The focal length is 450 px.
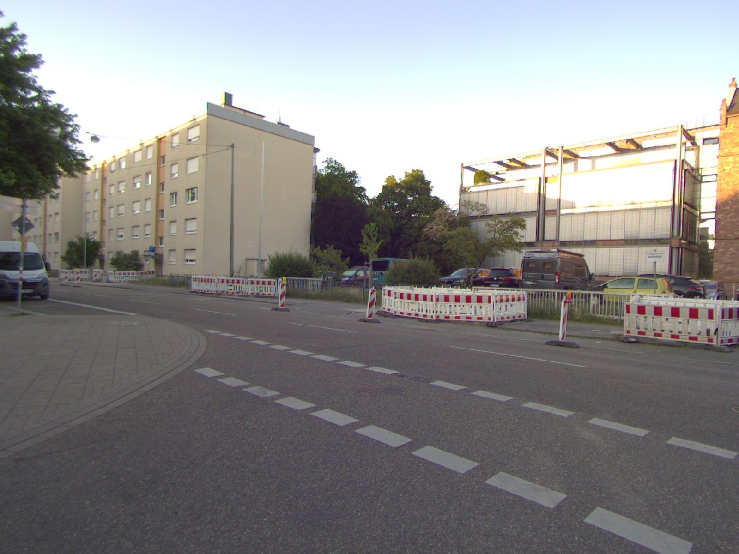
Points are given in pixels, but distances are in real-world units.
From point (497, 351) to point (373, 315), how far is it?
789 cm

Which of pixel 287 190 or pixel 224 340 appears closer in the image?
pixel 224 340

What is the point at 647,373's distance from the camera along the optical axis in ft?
23.7

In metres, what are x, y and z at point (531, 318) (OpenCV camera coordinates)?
(5.72, 1.40, 16.18)

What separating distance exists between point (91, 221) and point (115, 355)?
65.5m

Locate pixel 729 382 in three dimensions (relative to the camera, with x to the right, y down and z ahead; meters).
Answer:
(5.31, 1.50, 6.80)

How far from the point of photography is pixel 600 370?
737 centimetres

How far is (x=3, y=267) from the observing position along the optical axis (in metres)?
18.0

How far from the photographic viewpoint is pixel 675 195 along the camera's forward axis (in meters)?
47.3

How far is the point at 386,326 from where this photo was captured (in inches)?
517

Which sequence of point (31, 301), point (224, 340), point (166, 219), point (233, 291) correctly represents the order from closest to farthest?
point (224, 340) → point (31, 301) → point (233, 291) → point (166, 219)

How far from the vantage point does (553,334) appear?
1221cm

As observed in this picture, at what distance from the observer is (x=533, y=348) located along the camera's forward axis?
967 cm

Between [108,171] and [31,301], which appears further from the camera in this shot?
[108,171]

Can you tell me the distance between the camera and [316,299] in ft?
75.7

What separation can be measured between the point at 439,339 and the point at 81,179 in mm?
71915

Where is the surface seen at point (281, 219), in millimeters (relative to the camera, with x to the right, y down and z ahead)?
(-9190, -5712, 46975)

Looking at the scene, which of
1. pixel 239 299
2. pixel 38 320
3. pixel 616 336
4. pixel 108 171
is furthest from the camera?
pixel 108 171

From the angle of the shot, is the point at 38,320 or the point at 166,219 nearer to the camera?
the point at 38,320

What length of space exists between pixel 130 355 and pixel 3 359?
164cm

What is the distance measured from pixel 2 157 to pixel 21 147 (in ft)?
2.91

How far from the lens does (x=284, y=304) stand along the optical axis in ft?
65.3

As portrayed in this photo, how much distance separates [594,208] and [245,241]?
38564 millimetres
